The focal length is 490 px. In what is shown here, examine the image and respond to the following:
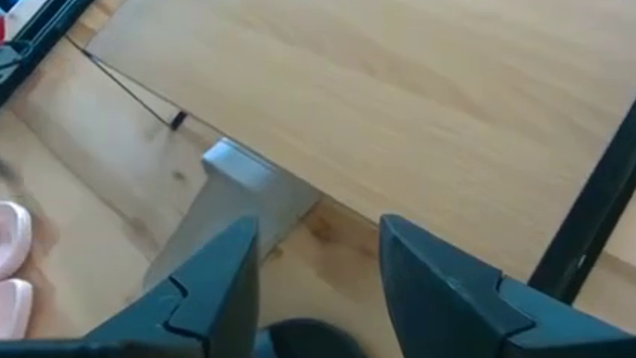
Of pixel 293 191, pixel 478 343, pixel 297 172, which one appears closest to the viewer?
pixel 478 343

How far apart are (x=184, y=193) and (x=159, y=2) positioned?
19.3 centimetres

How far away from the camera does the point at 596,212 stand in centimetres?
20.9

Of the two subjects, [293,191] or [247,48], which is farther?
[293,191]

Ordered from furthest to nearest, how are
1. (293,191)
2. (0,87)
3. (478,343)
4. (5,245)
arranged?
(0,87) > (5,245) > (293,191) > (478,343)

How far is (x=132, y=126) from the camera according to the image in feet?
1.857

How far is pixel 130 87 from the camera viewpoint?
1.962 feet

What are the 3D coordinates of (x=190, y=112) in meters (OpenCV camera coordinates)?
(-0.091, -0.047, 0.338)

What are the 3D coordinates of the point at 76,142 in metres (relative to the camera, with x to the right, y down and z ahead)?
(-0.302, -0.046, 0.587)

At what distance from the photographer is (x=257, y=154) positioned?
0.988 feet

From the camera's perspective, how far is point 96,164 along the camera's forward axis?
55.9cm

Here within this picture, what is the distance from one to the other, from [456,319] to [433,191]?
174mm

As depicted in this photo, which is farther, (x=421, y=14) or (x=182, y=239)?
(x=182, y=239)

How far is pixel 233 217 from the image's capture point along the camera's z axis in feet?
1.477

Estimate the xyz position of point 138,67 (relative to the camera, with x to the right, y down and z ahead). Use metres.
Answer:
(-0.145, -0.089, 0.377)

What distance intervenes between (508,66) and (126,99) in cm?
47.9

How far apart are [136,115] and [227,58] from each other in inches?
10.74

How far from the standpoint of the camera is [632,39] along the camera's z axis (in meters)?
0.240

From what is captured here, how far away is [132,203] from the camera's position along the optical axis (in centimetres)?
51.6

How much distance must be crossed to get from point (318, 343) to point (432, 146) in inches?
7.30

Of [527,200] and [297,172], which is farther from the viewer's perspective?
[297,172]

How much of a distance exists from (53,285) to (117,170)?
0.457 feet

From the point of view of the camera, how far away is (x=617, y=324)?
0.342m
